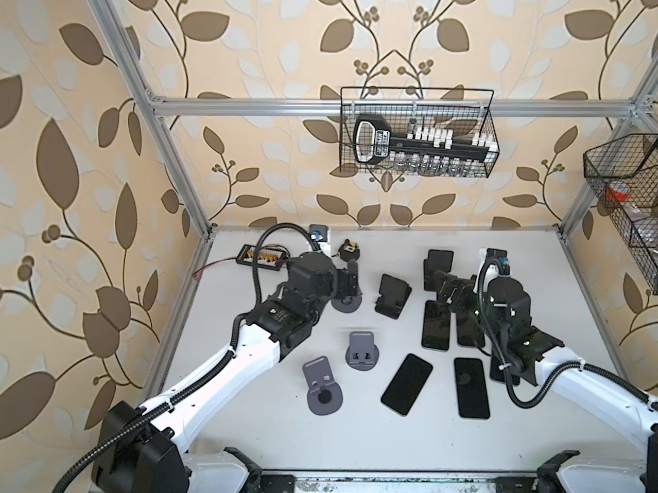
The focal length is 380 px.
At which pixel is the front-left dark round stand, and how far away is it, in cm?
(325, 395), 87.7 cm
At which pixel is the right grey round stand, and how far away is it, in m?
(362, 354), 0.900 m
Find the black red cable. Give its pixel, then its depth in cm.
(220, 261), 114.9 cm
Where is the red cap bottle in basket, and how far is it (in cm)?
(620, 190), 89.3 cm
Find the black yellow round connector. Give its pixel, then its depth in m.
(347, 246), 1.147 m
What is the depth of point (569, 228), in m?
1.229
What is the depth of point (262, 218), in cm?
124.2
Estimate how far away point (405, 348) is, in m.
0.964
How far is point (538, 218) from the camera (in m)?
1.232
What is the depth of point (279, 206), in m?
1.202
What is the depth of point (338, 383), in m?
0.914
